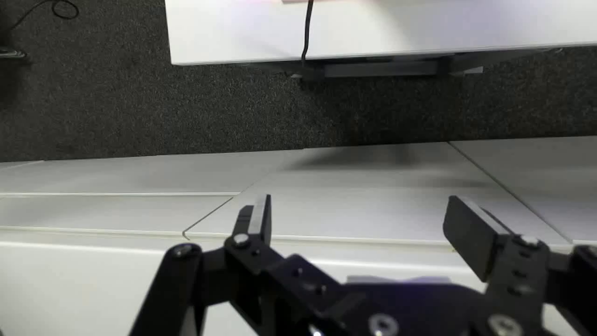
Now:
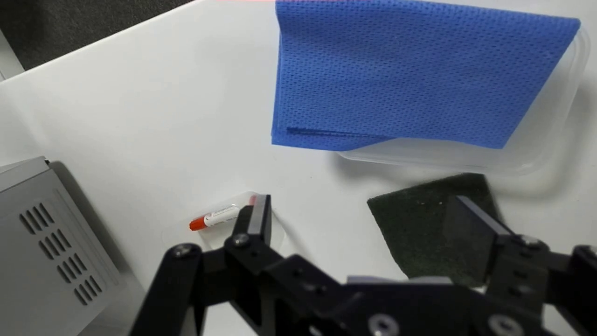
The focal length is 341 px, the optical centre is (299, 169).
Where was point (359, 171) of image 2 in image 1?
out of view
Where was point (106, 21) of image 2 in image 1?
[85, 105]
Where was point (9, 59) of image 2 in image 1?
out of view
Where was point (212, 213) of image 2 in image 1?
out of view
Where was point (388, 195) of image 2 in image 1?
out of view
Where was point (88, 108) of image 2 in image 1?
[52, 295]
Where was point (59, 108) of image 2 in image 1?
[19, 285]
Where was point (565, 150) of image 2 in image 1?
out of view
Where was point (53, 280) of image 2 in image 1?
out of view
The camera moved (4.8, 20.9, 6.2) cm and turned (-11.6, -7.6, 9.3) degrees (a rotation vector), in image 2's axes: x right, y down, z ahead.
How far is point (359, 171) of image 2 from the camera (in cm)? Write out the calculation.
Match in image 1: out of view, so can't triangulate
Depth by eye ≈ 37.6 cm
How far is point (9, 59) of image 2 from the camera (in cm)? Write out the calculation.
Match in image 1: out of view, so can't triangulate
Depth by eye ≈ 170.9 cm
